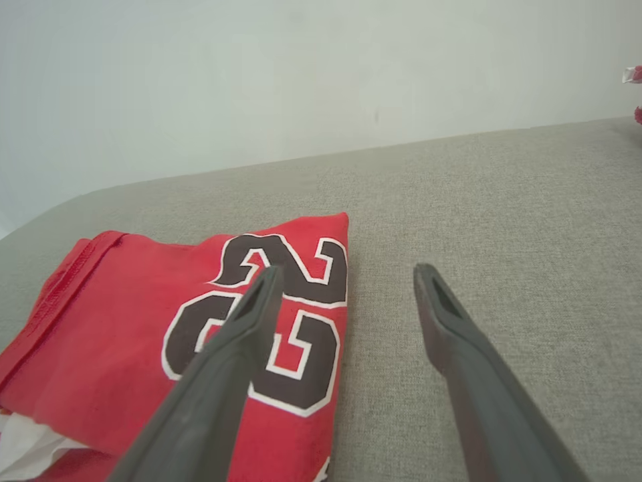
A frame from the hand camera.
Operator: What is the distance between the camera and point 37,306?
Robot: Its depth is about 22.9 centimetres.
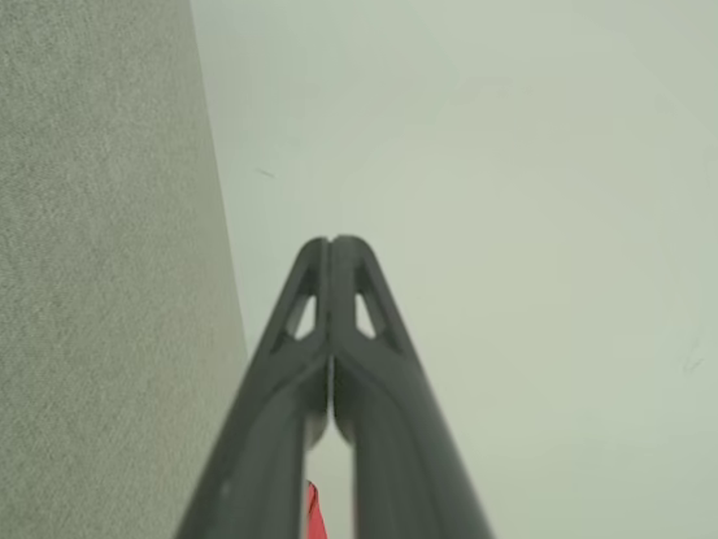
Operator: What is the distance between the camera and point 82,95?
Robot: Its depth is about 25.8 centimetres.
